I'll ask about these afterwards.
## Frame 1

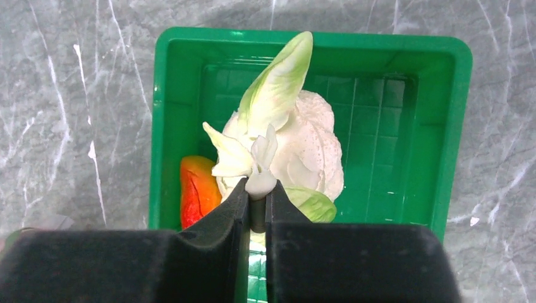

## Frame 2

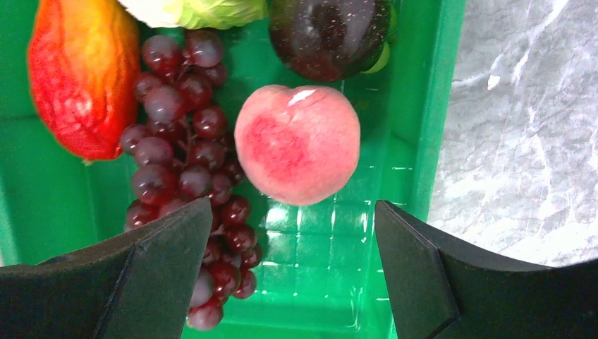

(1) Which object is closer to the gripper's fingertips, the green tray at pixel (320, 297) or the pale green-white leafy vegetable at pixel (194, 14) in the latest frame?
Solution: The pale green-white leafy vegetable.
